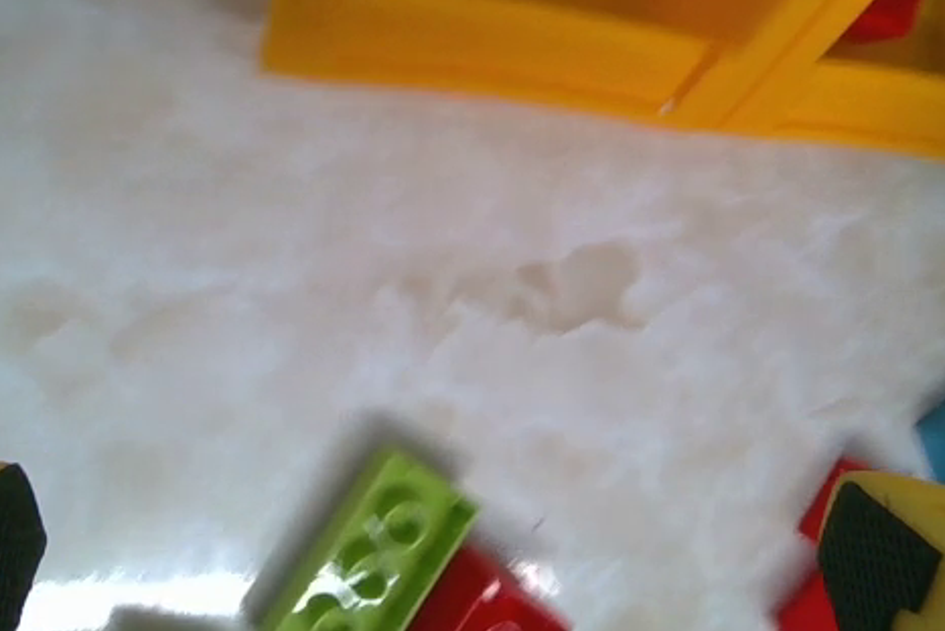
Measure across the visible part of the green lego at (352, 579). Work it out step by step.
True size ≈ 3.3 cm
Edge pixels: (309, 551), (411, 617)
Size in pixels = √((411 - 309)² + (617 - 551)²) = 121 px
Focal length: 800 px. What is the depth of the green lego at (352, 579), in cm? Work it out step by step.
Distance = focal length · true size / size in pixels = 800 · 3.3 / 121 = 21.8 cm
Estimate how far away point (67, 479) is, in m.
0.194
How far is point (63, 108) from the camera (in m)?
0.189
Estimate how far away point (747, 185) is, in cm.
25.7
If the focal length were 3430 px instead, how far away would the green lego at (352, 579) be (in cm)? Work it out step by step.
Distance = focal length · true size / size in pixels = 3430 · 3.3 / 121 = 93.5 cm
